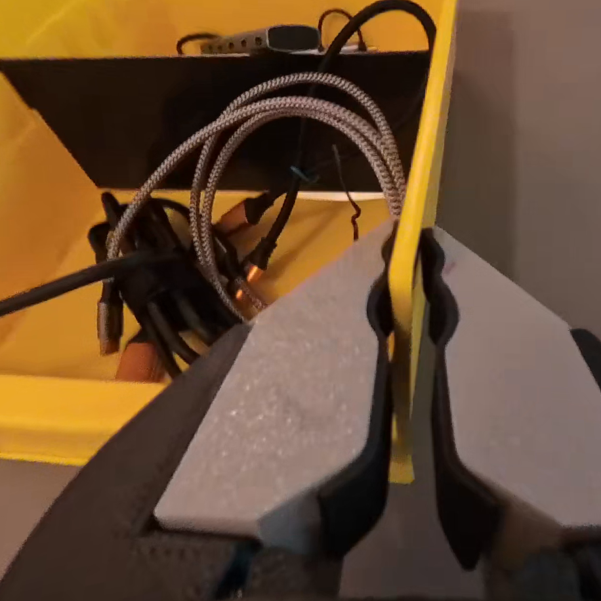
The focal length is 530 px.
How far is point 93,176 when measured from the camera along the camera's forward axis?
0.295 m

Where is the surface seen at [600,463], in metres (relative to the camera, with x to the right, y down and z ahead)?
(0.041, 0.022, 0.065)

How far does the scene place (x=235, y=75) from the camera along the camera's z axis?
0.708 ft

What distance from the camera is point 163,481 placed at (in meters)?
0.076

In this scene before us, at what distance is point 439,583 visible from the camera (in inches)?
6.17

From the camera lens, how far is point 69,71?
241 millimetres

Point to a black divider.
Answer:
(168, 103)

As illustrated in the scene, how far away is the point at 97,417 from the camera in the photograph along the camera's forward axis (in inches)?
6.19

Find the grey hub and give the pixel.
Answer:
[278,40]

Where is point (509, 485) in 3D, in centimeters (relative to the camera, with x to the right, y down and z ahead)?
(2.8, 2.4, 6.5)

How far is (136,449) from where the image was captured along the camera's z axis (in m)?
0.081

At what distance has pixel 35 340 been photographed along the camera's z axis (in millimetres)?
252
